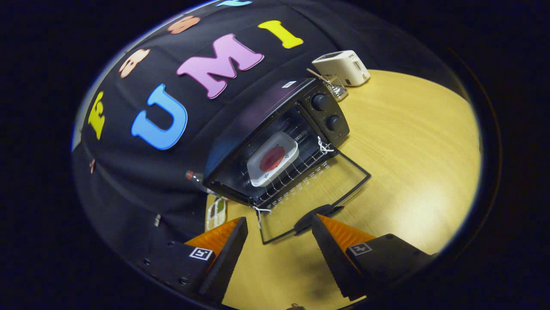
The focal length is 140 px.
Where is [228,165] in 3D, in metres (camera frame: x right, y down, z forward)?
(-0.100, 0.012, 0.268)

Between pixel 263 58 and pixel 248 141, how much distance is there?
1.972 ft

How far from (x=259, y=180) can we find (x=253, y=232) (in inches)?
7.05

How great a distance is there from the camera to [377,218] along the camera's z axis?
7.43 inches

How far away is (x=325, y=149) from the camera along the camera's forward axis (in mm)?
288

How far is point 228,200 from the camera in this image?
0.506 meters

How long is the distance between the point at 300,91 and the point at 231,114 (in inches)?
19.30

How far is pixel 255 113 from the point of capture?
298mm

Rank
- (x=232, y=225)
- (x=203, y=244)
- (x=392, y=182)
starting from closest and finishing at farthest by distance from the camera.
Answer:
(x=203, y=244) → (x=232, y=225) → (x=392, y=182)

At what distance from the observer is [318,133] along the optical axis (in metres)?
0.287

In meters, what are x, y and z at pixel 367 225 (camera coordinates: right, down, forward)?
(0.163, 0.137, 0.193)

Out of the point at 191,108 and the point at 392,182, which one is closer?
the point at 392,182

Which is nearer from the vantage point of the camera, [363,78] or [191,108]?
[363,78]

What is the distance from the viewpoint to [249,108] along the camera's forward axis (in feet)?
1.182

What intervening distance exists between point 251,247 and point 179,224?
59.3 cm

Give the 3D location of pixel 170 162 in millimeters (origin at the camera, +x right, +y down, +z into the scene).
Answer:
(-596, 11, 611)

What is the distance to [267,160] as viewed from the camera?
0.359m

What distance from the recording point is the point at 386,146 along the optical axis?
25.1cm

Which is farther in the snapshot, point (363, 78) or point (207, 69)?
point (207, 69)

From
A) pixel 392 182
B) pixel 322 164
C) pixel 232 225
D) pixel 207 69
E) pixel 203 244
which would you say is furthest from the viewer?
pixel 207 69

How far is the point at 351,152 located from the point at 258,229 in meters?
0.334

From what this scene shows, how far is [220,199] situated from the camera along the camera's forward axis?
53.0cm

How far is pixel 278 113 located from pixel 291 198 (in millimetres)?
233
